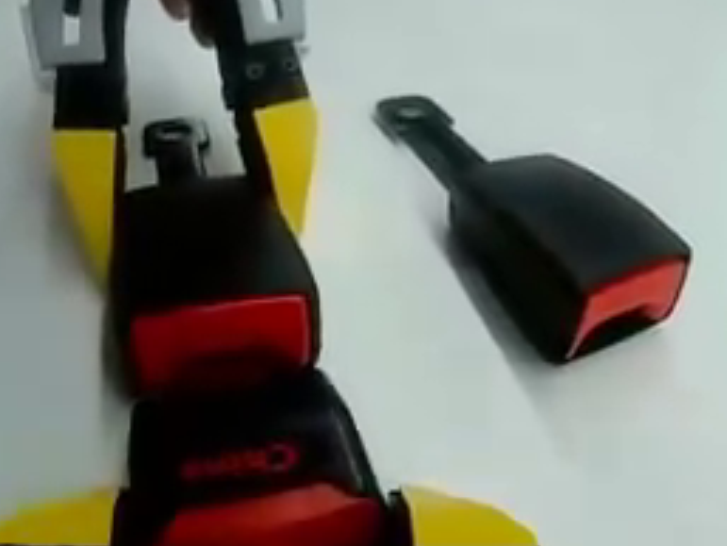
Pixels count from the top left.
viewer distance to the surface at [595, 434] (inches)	6.2
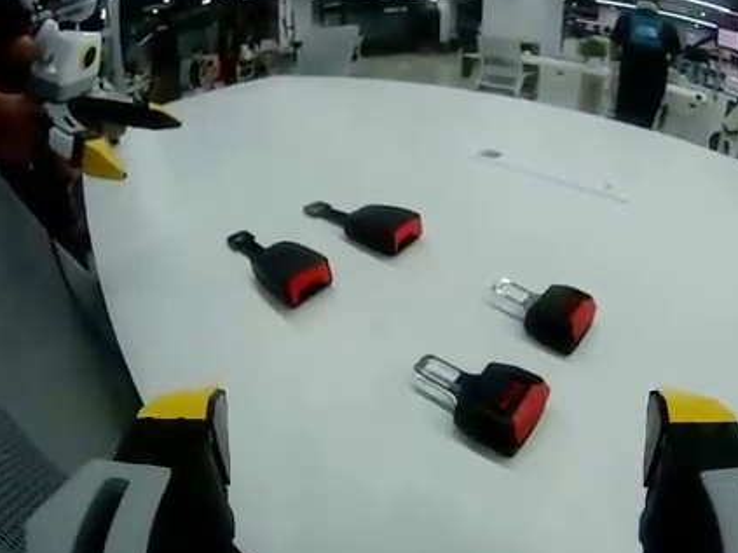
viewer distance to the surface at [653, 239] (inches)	14.5
